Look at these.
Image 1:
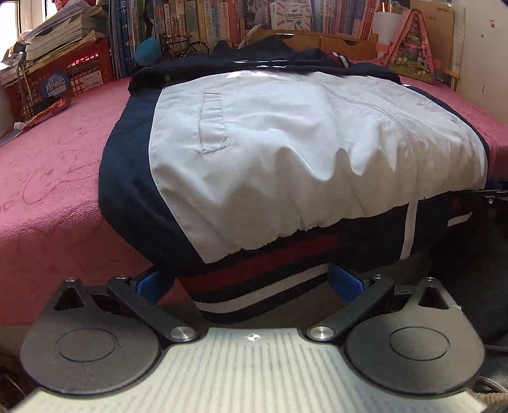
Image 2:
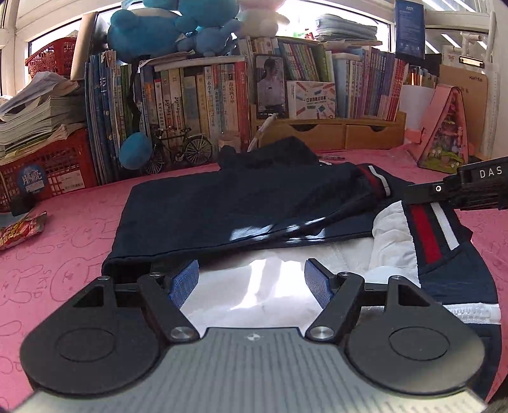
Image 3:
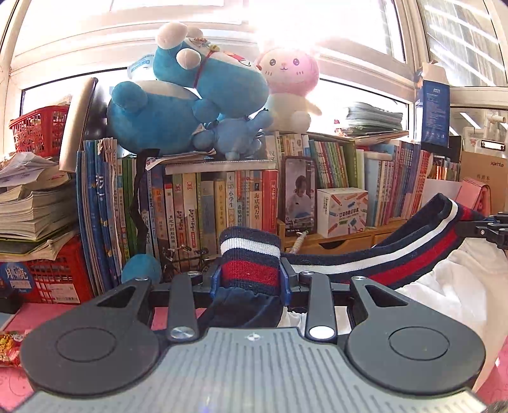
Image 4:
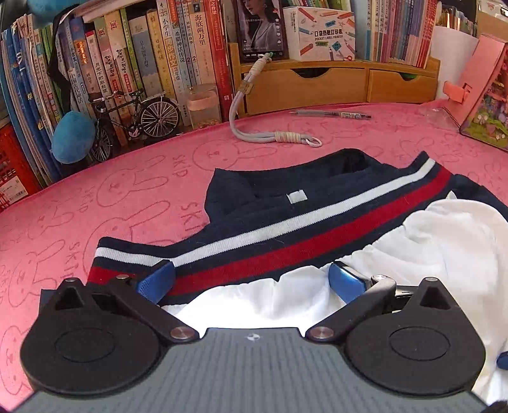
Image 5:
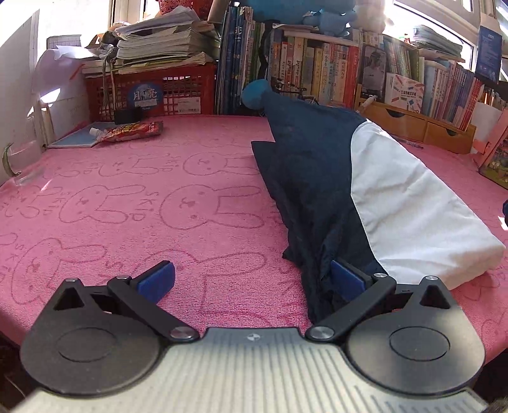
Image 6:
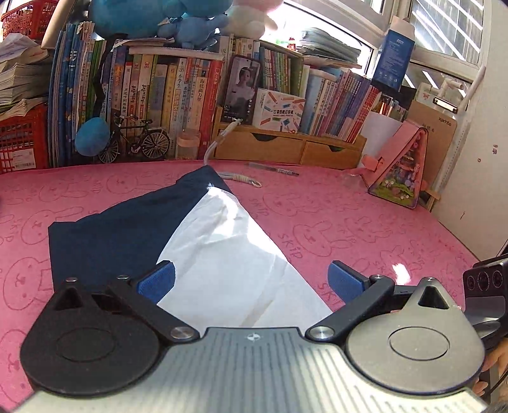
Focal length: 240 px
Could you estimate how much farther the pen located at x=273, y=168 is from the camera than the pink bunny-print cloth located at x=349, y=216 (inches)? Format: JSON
{"value_in": 3.8}
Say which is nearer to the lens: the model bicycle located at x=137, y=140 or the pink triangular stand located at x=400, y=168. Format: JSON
{"value": "model bicycle"}
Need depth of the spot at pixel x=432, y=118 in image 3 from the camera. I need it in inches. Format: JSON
{"value_in": 21.1}
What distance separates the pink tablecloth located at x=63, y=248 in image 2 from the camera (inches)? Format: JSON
{"value_in": 10.2}
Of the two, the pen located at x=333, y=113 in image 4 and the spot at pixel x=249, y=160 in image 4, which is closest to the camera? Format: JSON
{"value": "spot at pixel x=249, y=160 in image 4"}
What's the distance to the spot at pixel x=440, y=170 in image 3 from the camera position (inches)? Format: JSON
{"value_in": 21.3}
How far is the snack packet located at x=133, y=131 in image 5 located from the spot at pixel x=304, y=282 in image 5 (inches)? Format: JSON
{"value_in": 15.6}
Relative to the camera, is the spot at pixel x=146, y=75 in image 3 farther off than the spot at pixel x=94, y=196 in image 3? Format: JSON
{"value": true}
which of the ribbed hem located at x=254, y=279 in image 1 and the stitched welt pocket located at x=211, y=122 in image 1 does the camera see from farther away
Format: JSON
{"value": "stitched welt pocket"}
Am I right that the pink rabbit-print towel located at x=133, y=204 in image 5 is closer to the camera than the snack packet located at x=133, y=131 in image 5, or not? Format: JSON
{"value": true}
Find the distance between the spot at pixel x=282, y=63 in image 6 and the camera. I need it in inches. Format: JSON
{"value_in": 21.0}
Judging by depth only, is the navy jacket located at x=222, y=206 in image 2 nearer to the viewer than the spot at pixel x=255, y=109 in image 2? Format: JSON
{"value": true}
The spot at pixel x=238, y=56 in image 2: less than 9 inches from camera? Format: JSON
{"value": false}
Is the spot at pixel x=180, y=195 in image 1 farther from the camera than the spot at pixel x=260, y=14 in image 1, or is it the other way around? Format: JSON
{"value": "spot at pixel x=260, y=14 in image 1"}
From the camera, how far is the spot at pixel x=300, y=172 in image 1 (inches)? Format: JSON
{"value_in": 4.5}
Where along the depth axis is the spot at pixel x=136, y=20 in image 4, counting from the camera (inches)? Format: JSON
{"value_in": 9.5}
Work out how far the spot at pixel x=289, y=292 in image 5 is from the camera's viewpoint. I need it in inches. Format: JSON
{"value_in": 6.1}
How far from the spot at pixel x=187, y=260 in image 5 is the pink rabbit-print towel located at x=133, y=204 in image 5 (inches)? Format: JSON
{"value_in": 4.1}
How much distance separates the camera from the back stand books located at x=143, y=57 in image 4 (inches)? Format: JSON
{"value_in": 11.2}
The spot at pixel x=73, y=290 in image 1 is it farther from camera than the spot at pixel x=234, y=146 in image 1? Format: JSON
{"value": false}
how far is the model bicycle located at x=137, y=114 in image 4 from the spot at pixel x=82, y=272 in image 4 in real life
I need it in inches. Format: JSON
{"value_in": 9.7}
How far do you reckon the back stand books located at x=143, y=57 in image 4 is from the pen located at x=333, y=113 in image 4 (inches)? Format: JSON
{"value_in": 12.6}
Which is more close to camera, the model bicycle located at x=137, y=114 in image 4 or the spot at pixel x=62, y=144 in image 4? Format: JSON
{"value": "spot at pixel x=62, y=144 in image 4"}
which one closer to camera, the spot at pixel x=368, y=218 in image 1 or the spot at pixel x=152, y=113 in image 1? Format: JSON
{"value": "spot at pixel x=368, y=218 in image 1"}
